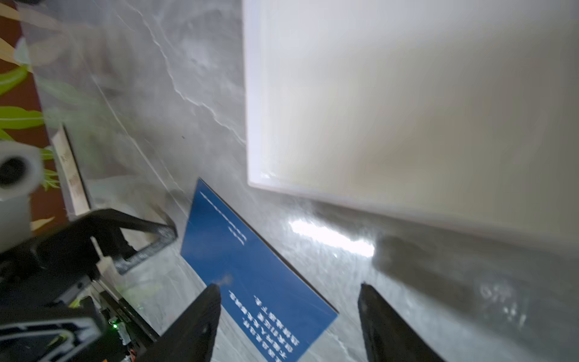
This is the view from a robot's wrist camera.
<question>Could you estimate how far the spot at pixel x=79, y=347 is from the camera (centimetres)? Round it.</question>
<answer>12 centimetres.</answer>
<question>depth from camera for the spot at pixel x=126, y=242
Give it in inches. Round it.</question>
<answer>9 inches from the camera.</answer>
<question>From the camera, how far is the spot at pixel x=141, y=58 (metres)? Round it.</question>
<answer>It's about 0.18 metres away.</answer>
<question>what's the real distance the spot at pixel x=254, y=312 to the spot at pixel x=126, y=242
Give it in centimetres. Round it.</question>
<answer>About 16 centimetres.</answer>
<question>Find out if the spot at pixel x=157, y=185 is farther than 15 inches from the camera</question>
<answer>no</answer>
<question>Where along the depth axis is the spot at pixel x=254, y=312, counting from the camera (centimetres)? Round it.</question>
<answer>About 17 centimetres.</answer>
